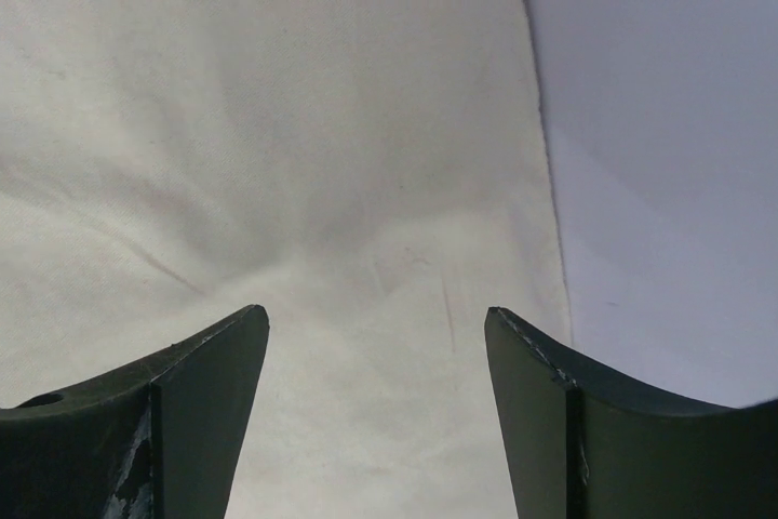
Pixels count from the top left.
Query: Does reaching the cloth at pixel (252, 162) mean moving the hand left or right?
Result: Horizontally, the cloth at pixel (252, 162) is offset from the gripper to the left.
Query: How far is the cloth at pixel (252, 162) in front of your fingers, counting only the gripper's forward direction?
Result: The axial distance from the jaws to the cloth at pixel (252, 162) is 47 mm.
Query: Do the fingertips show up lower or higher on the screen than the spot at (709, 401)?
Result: The fingertips are higher in the image.
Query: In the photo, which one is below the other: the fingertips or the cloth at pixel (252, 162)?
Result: The fingertips appear below the cloth at pixel (252, 162) in the photo.
